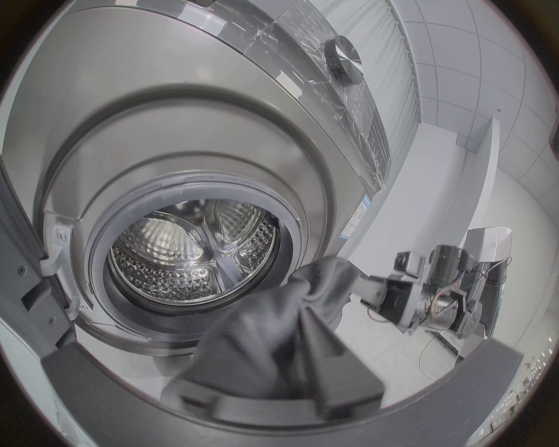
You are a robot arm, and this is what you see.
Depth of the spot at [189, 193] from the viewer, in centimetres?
Somewhere near 11.5 centimetres.

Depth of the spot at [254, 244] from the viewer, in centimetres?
Somewhere near 55.6 centimetres.

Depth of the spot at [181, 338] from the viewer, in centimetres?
Somewhere near 21.0 centimetres.

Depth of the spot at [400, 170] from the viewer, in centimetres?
Somewhere near 194.0 centimetres.

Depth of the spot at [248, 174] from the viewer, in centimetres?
Somewhere near 14.4 centimetres.

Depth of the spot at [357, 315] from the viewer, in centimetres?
Somewhere near 116.5 centimetres.

